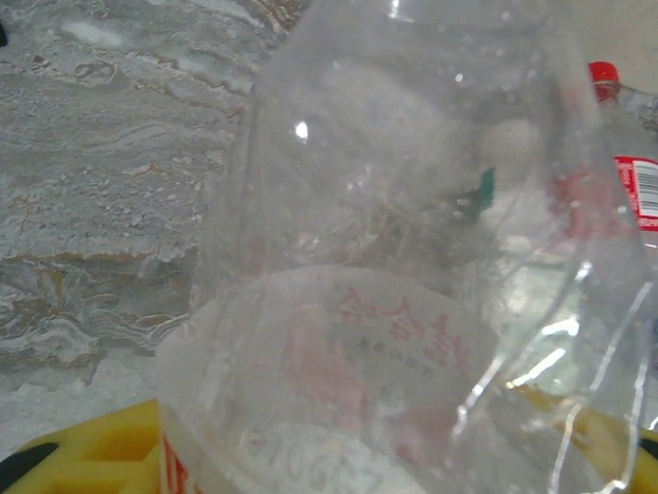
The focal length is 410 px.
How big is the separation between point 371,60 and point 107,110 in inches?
6.92

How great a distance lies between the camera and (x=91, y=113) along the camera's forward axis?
0.23 meters

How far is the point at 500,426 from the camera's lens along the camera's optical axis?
66 mm

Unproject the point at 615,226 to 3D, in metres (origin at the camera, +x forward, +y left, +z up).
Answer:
(0.256, -0.183, 0.013)

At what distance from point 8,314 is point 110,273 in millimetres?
50

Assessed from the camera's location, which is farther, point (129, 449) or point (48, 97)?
point (48, 97)

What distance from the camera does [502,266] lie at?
0.26 metres

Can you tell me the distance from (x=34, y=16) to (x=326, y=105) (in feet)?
0.58

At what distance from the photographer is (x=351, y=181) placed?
264 millimetres

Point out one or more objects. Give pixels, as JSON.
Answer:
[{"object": "clear bottle", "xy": [392, 309]}]

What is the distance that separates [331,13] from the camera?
0.29 m

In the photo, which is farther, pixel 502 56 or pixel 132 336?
pixel 502 56

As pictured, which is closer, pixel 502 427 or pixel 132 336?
pixel 502 427

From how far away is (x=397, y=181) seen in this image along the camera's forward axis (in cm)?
26.9

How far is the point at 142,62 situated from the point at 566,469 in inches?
10.91

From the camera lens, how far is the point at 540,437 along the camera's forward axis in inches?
2.68

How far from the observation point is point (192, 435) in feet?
0.22

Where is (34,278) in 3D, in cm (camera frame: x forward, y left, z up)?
(20.8, 15.0, -1.6)
